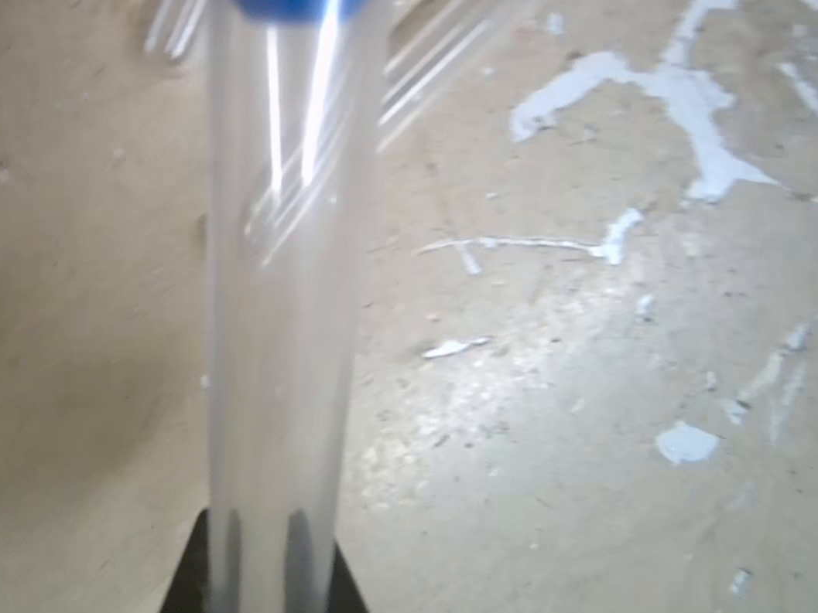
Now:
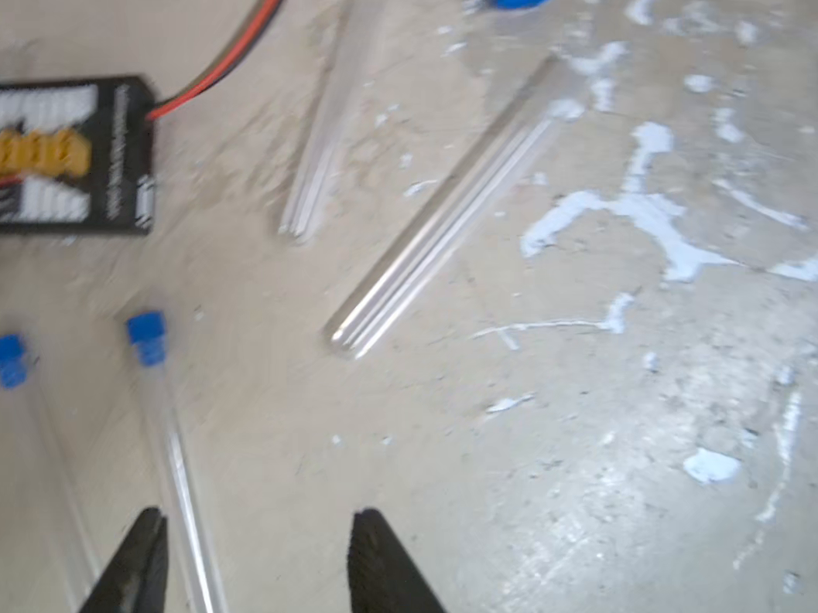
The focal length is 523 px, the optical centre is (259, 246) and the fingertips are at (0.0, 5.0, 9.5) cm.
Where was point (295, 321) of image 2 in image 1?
[159, 201]
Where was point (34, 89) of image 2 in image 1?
out of view
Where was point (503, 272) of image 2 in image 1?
[478, 160]
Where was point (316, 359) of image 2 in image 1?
[188, 262]
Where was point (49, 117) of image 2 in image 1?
out of view
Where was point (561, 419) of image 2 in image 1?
[519, 373]
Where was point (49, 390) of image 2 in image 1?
out of view
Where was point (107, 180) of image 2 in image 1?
out of view
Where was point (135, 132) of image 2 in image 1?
out of view
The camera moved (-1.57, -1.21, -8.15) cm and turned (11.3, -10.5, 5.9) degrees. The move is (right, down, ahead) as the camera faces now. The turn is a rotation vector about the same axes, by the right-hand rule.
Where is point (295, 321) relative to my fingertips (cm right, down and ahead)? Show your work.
Same point in image 1: (159, 201)
Lens distortion: small
With the camera's turn undone = (159, 201) rotated by (-11.3, 10.5, -5.9) degrees = (257, 310)
Disparity in x = 257 − 295 = -38 px
Pixels from centre = 257 − 259 = -2 px
Depth = (focal length × move right − pixels from centre × move ahead) / disparity = (523 × (-1.57) − (-2) × (-8.15)) / (-38) = (-821.11 − 16.3) / (-38) = -837.41 / (-38) = 22.0 cm
Right of the camera ≈ 1.5 cm
Down from the camera ≈ 2.9 cm
Offset = (right, down, depth) − fingertips = (1.5, 2.9, 22.0) − (0.0, 5.0, 9.5) = (1.5, -2.1, 12.5) cm
Between the fingers? no
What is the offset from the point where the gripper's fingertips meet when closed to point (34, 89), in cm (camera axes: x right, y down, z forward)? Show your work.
Same point in image 1: out of view, so can't triangulate
Depth ≈ 24.4 cm
Right of the camera ≈ -10.5 cm
Down from the camera ≈ -6.9 cm
Offset = (right, down, depth) − fingertips = (-10.5, -6.9, 24.4) − (0.0, 5.0, 9.5) = (-10.5, -11.9, 14.9) cm
Between the fingers? no
